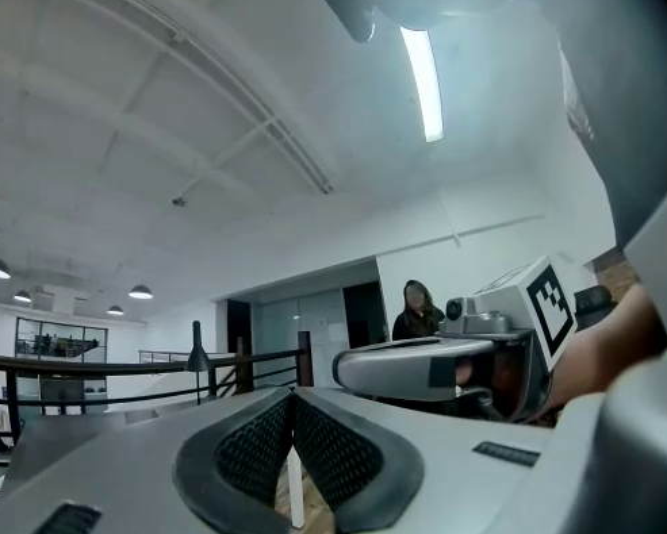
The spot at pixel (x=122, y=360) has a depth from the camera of 5.0 m.
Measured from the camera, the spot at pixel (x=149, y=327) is 5.5 m away.
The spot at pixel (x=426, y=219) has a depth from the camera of 2.9 m.
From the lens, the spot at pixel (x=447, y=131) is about 2.6 m away.
